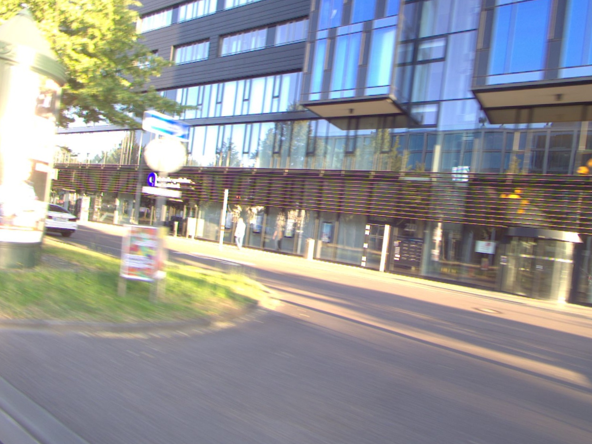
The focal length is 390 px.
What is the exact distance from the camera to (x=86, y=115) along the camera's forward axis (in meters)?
14.6

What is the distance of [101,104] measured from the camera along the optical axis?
12.7 meters

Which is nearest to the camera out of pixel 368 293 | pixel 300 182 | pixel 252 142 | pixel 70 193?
pixel 368 293

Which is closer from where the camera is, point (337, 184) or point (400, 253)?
point (400, 253)

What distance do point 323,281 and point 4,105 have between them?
965cm

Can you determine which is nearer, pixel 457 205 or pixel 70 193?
pixel 457 205

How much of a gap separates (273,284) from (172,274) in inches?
123

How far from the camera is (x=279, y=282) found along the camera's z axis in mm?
12482

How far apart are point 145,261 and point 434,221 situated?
1454 cm

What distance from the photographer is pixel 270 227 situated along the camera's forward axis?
25266mm

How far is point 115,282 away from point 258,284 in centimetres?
389

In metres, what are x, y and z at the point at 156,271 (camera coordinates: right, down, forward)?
(-2.24, 0.77, 6.52)

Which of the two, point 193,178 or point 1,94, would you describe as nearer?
point 1,94

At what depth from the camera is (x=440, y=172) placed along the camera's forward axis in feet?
63.7

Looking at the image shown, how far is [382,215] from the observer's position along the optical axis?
2021cm

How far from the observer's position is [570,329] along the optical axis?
950cm

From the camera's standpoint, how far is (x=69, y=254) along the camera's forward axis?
1170cm

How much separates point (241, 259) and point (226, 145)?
38.4 ft

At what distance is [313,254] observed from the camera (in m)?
22.6

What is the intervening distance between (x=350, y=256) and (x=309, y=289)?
1039 centimetres

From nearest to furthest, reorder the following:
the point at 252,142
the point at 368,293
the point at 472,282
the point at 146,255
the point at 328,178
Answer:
the point at 146,255 → the point at 368,293 → the point at 472,282 → the point at 328,178 → the point at 252,142

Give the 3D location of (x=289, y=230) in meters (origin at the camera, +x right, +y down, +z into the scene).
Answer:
(-0.35, 0.49, 23.98)

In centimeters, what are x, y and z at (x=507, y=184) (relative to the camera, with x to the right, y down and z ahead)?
(928, -162, 1659)
